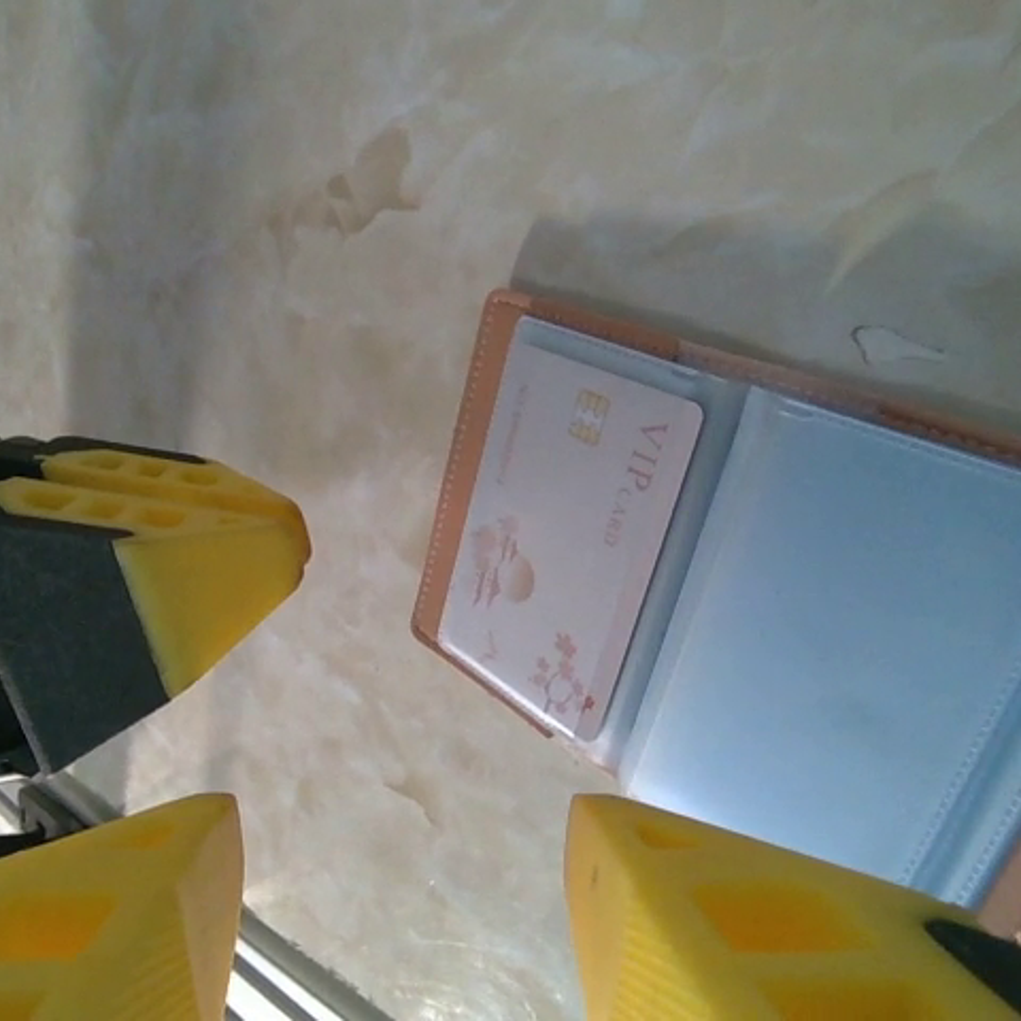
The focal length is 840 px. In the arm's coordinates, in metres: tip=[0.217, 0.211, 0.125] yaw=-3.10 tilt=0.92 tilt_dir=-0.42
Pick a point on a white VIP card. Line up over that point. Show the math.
White VIP card: at (586, 452)
Where the gripper would land: (812, 669)
Offset right in the picture ≈ -0.052 m
Offset up in the picture ≈ 0.042 m
Picture right, in the arm's axes = (cos(yaw), sin(yaw)) = (cos(-3.10), sin(-3.10)) = (-0.999, -0.042)
Picture up, in the arm's axes = (-sin(yaw), cos(yaw)) = (0.042, -0.999)
Move = offset right × picture right + offset up × picture up = -0.052 × (-0.999, -0.042) + 0.042 × (0.042, -0.999) = (0.054, -0.040) m
Target = tip + move = (0.217, 0.211) + (0.054, -0.040) = (0.271, 0.171) m
Distance to move = √(0.054² + (-0.040)²) = 0.067 m
Lined up before the move (within 0.02 m)? 0.067 ≥ 0.02, so no
